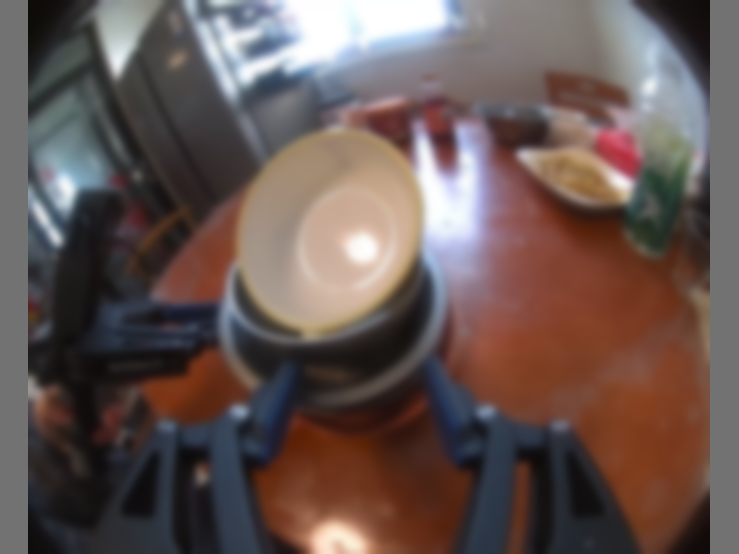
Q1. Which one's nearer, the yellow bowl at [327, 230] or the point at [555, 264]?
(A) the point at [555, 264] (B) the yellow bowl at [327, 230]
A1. B

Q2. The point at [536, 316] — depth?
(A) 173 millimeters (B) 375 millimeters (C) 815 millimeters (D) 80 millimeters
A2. A

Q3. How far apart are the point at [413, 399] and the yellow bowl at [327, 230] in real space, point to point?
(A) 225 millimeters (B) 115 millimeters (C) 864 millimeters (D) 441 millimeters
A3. B

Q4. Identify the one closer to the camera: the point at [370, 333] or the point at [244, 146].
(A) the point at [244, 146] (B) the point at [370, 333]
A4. B

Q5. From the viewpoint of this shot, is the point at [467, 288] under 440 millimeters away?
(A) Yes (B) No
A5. A

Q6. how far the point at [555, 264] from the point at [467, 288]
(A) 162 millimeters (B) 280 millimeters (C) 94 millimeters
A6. C

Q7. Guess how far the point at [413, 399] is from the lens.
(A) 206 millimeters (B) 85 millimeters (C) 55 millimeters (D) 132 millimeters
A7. D

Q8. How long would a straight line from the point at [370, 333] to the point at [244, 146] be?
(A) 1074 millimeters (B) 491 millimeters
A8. A

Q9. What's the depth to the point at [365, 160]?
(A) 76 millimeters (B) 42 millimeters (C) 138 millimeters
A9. C

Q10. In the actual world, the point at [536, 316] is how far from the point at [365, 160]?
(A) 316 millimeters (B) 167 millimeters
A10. B

